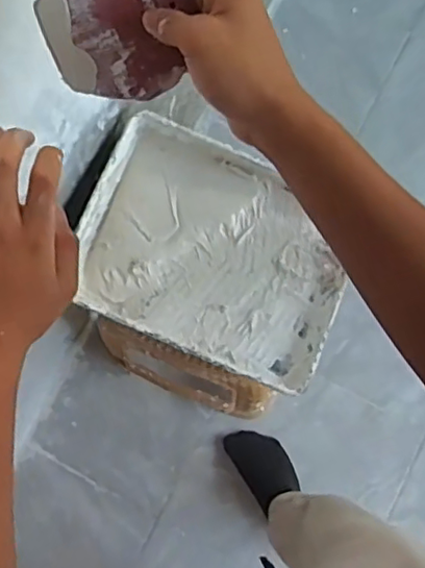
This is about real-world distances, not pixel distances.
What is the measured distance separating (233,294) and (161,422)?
0.520 m

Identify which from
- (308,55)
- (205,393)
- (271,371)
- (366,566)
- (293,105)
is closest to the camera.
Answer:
(293,105)

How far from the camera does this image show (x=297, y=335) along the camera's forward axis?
0.840m

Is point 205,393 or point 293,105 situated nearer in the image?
point 293,105

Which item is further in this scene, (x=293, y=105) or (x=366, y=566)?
(x=366, y=566)

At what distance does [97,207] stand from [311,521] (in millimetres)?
469

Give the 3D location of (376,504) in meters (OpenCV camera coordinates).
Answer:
(0.312, 0.419, 1.230)

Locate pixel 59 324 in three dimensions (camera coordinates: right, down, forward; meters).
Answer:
(-0.303, 0.080, 1.262)

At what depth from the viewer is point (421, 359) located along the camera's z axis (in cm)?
36.8

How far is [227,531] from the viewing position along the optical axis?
1.233 metres

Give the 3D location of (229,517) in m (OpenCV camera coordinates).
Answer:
(0.033, 0.445, 1.237)

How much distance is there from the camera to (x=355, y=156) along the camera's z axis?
0.353m

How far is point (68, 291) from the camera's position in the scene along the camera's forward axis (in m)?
0.428

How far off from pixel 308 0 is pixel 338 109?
0.251m

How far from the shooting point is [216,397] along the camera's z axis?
1.140 meters

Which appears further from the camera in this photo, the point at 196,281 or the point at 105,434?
the point at 105,434

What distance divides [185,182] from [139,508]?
2.261ft

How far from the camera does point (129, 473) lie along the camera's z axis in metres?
1.272

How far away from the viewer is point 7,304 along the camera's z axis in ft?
1.281

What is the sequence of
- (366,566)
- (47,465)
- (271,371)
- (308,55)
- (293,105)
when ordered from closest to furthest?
1. (293,105)
2. (366,566)
3. (271,371)
4. (47,465)
5. (308,55)

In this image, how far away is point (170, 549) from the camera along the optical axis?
123.0 cm

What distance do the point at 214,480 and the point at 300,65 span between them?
915 millimetres

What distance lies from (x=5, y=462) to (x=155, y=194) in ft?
1.831
